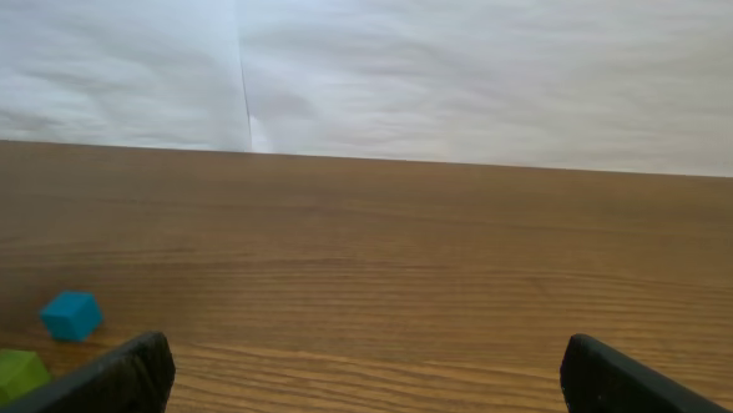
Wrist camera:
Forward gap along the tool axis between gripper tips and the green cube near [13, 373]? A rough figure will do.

Roughly 4 in.

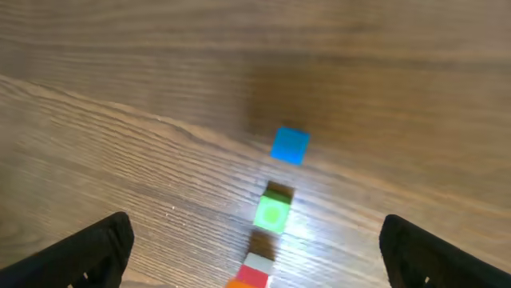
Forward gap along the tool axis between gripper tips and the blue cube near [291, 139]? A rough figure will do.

Roughly 5 in.

